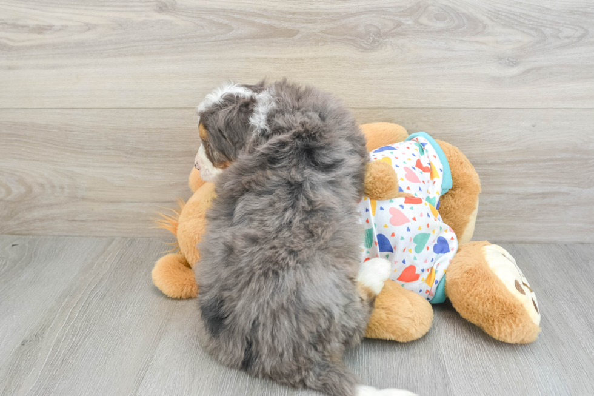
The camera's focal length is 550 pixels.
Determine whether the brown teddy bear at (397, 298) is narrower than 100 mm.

No.

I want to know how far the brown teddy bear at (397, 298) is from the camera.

593 mm.

